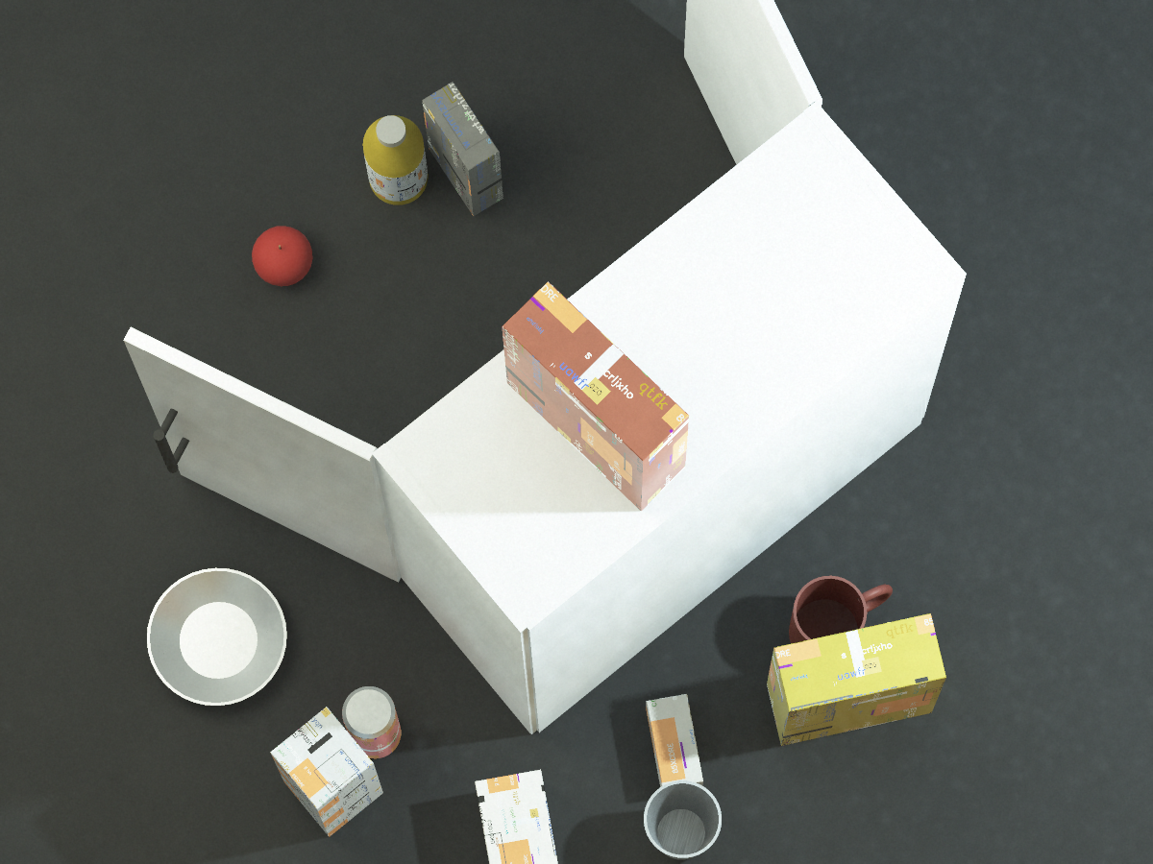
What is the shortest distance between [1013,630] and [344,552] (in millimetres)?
692

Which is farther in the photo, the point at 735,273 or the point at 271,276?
the point at 271,276

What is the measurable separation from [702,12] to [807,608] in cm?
62.1

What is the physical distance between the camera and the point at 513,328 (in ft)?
12.683

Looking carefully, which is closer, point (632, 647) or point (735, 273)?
point (735, 273)

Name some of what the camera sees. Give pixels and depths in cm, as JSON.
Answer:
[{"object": "box", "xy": [328, 771], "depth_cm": 435.9}, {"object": "cup", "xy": [682, 819], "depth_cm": 453.9}]

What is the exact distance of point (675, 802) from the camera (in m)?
4.514

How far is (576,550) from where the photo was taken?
13.223 ft

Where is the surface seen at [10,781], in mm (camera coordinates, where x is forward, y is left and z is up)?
(4556, 578, -358)

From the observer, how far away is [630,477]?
3.945 m

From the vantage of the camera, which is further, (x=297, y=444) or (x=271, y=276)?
(x=271, y=276)

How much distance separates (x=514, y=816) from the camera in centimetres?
447.2

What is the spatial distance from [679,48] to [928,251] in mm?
716

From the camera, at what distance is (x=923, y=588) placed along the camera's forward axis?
4.596 metres

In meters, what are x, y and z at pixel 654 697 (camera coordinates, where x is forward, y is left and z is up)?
(4.572, -0.080, -0.272)

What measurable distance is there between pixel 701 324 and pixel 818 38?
74.2 cm

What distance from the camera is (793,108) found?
421.6cm

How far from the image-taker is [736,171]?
4.111 metres
